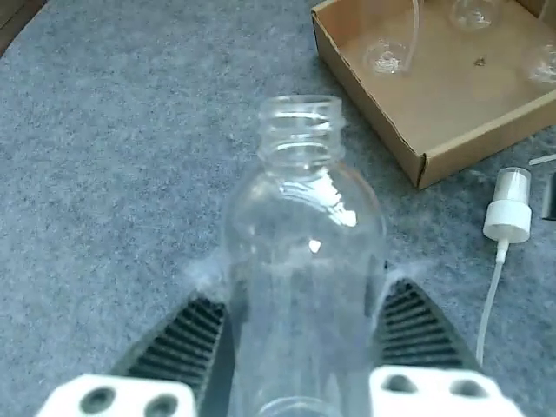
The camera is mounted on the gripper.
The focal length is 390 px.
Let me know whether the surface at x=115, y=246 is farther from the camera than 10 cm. Yes
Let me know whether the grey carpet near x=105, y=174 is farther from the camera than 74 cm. No
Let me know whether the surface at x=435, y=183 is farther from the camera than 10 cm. Yes
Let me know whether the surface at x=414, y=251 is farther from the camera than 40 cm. No
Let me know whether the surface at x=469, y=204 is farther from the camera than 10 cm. Yes
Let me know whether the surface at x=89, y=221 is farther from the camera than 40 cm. No
